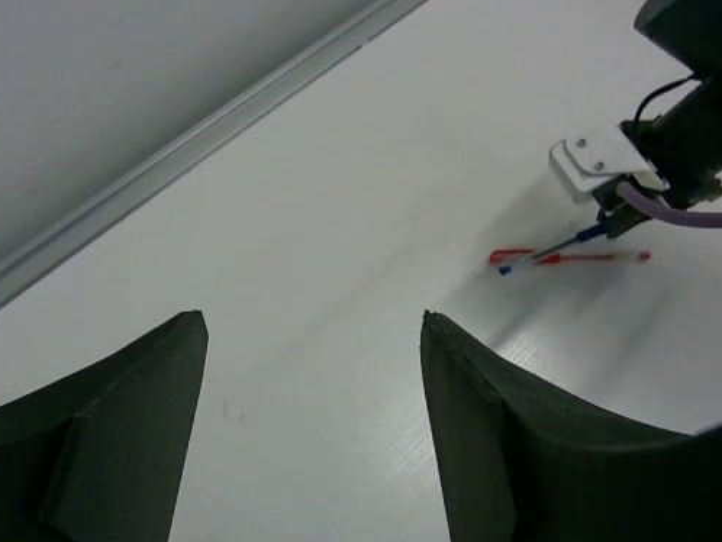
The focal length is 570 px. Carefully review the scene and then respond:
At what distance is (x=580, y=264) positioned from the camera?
537 millimetres

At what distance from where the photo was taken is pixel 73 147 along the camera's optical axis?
544 mm

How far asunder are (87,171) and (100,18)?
0.17 meters

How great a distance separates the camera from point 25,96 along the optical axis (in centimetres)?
47.3

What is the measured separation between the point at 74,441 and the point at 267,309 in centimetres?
44.0

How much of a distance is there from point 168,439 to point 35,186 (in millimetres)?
522

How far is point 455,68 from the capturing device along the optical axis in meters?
0.64

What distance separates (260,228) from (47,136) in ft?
0.71

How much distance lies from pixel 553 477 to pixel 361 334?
1.450 ft

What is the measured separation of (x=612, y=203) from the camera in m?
0.41

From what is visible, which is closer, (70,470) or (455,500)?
(70,470)

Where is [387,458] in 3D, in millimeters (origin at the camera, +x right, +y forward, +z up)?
(21, 462, -151)

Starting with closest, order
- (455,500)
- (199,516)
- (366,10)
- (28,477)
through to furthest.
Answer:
1. (28,477)
2. (455,500)
3. (199,516)
4. (366,10)

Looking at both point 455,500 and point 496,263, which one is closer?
point 455,500

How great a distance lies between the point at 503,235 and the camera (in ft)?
1.80

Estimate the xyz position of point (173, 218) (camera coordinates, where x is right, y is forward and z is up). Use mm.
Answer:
(-186, 551, 52)

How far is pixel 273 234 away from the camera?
0.55 meters

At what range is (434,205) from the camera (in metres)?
0.56

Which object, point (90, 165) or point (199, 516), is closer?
point (199, 516)

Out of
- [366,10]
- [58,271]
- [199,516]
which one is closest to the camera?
[199,516]

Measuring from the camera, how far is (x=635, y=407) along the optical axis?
19.02 inches

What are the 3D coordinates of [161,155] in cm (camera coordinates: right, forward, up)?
(-21.4, 59.5, 12.4)

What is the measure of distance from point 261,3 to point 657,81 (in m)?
0.44
